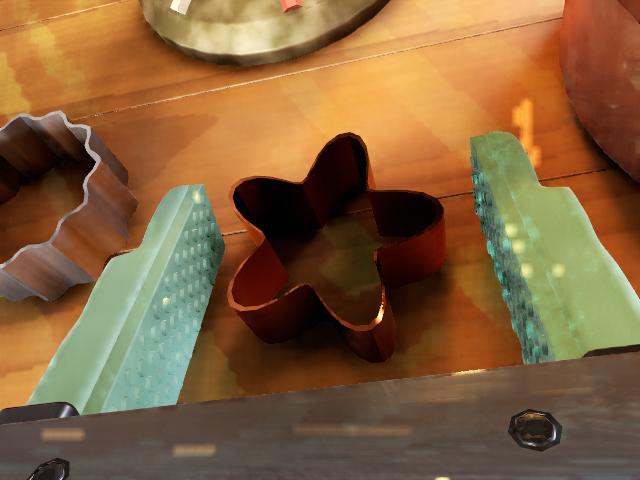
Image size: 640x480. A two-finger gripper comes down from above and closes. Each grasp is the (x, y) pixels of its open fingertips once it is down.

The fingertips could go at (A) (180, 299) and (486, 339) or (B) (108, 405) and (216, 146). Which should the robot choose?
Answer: A

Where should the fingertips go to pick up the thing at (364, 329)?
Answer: [[205, 225], [491, 292]]

